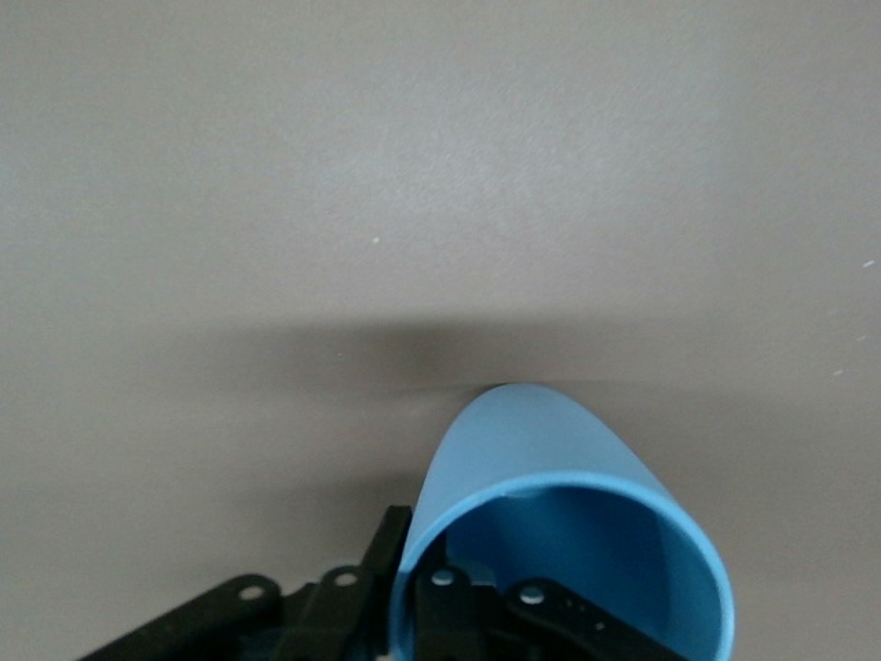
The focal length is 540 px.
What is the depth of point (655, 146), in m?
0.197
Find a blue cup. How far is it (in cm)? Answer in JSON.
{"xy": [505, 517], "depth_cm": 22.0}
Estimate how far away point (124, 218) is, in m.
0.203
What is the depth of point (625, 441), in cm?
21.9
